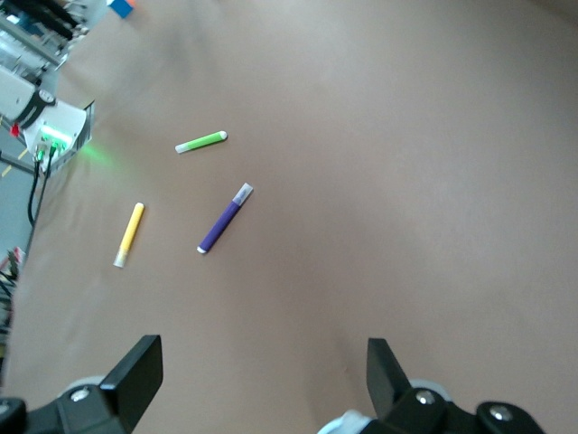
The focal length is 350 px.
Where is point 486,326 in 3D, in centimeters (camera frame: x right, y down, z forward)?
(17.8, 9.9, 31.6)

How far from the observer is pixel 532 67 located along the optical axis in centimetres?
38.4

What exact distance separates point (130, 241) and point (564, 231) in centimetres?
67.2

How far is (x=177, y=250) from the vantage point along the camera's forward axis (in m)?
0.597

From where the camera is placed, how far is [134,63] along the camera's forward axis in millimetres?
1043

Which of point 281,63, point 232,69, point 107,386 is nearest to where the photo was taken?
point 107,386

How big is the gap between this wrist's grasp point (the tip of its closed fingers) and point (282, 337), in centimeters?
27.4

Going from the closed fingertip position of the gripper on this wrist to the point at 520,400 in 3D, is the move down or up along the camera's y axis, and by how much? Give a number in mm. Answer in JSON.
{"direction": "down", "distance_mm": 90}

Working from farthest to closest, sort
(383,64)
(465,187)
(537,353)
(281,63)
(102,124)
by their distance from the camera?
(102,124) > (281,63) > (383,64) > (465,187) > (537,353)

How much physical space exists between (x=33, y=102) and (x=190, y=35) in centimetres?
48.8

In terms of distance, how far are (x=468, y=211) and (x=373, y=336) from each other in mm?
165

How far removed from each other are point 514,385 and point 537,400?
17 mm

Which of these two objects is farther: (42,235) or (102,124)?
(102,124)

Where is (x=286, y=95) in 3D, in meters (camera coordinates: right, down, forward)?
(-0.008, -0.211, 0.598)

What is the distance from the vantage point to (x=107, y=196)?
81.2 cm

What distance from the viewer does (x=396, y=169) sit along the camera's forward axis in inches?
16.86

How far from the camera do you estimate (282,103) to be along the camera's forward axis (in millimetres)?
595

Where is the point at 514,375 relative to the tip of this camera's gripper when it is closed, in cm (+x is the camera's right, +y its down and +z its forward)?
(19.9, 7.3, 12.8)

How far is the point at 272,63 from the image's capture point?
2.152 ft

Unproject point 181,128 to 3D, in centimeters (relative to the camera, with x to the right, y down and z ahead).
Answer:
(-23.3, -19.1, 74.4)

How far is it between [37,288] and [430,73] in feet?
3.099

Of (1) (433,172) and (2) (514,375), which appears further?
(1) (433,172)

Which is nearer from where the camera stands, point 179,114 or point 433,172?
point 433,172

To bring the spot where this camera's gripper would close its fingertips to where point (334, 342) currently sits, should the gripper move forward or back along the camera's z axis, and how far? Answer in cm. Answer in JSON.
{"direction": "forward", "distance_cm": 22.3}

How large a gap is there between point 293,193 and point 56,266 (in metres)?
0.659

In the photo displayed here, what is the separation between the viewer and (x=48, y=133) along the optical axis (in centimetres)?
100.4

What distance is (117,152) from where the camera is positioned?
873 mm
